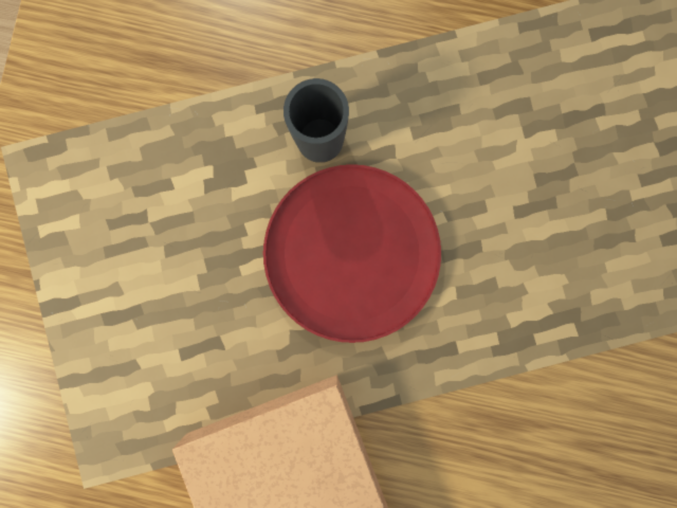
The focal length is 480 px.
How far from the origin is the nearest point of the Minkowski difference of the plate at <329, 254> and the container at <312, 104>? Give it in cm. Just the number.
0.7
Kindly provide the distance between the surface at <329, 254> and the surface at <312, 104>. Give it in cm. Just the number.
12.4
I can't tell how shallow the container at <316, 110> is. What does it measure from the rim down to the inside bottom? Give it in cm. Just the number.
7.2
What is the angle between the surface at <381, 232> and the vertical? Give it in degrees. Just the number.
90
